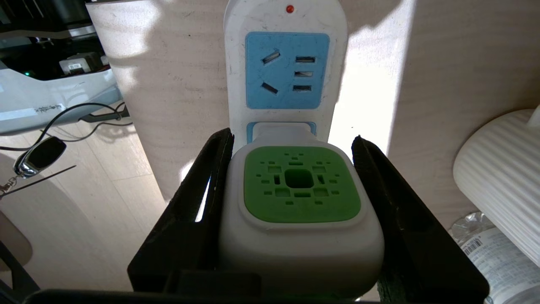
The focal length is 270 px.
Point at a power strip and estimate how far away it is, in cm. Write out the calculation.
Location: (285, 34)
Endpoints: (226, 76), (342, 69)
Size in the image = √((342 - 226)² + (76 - 69)²) = 116 px
Actual size ≈ 5.2 cm
Distance from the camera = focal length · actual size / size in the image = 270 · 5.2 / 116 = 12.1 cm
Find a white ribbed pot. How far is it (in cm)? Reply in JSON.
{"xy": [498, 159], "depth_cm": 20.6}
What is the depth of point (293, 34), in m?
0.114
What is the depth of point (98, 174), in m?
1.159
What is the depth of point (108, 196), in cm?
122.8
